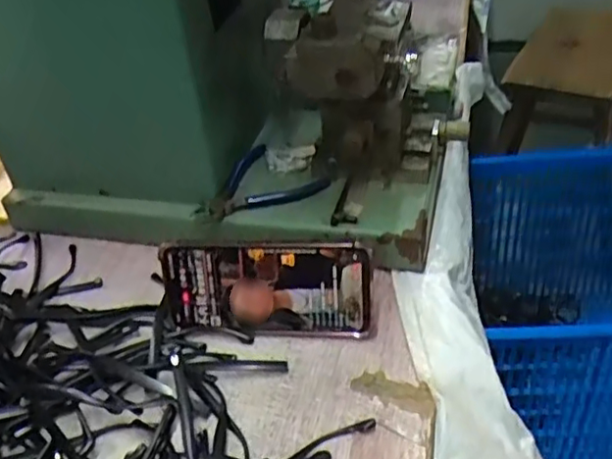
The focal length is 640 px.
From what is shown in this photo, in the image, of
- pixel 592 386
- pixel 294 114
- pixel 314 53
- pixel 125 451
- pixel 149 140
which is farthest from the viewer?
pixel 592 386

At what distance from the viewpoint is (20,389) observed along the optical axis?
1.545 ft

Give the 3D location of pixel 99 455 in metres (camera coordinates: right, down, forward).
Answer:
(-0.145, 0.158, 0.448)

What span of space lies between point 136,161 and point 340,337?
0.835 feet

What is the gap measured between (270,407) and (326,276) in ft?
0.345

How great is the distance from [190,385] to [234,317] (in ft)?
0.220

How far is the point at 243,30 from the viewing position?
615 millimetres

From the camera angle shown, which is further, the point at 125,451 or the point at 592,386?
the point at 592,386

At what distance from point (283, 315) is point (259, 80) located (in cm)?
25.7

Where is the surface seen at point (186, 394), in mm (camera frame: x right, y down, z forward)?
(-86, 120, 465)

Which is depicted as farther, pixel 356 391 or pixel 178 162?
pixel 178 162

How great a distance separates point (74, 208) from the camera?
62.3cm

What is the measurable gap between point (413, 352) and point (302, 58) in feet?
0.818

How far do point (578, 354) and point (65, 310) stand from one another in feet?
2.431

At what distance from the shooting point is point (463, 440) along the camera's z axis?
44.6 cm

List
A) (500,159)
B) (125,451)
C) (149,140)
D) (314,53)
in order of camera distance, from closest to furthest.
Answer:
1. (125,451)
2. (314,53)
3. (149,140)
4. (500,159)

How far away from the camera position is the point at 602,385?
3.350 ft

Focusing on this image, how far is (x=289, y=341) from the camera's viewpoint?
50.8 cm

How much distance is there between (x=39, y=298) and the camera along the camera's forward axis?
57.7cm

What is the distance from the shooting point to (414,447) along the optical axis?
1.397ft

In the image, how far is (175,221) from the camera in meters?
0.596

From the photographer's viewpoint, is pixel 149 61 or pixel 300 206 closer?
pixel 149 61

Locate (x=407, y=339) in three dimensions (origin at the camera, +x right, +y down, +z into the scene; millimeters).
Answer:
(79, 86, 499)
